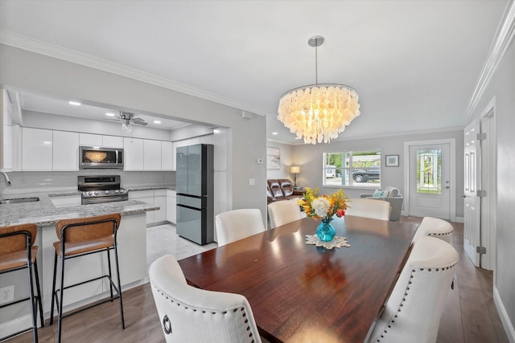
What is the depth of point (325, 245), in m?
1.782
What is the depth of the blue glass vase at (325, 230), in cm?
181.1
